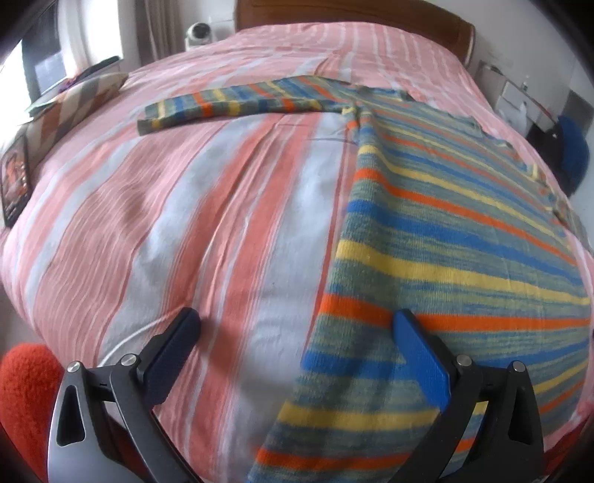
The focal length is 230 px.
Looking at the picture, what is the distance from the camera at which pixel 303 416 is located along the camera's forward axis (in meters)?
0.085

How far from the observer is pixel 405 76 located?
51.7 centimetres

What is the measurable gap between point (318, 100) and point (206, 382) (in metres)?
0.294

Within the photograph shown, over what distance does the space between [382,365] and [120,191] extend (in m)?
0.220

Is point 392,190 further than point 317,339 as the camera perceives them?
Yes

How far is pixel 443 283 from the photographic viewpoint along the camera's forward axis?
117 millimetres

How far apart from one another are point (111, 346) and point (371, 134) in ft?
0.823

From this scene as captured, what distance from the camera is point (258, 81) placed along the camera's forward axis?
0.964 feet

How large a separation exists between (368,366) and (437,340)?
3.7cm

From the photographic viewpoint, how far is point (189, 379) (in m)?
0.091

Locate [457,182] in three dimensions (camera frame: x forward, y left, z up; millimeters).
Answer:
(171, -155, 60)

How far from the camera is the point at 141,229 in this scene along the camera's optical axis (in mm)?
129

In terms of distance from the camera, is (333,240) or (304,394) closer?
(304,394)

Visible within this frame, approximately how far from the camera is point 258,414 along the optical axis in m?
0.086

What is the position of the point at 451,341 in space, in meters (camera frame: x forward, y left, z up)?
(0.098, -0.089, -0.053)

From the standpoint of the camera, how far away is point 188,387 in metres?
0.088

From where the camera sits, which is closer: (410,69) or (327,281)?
(327,281)
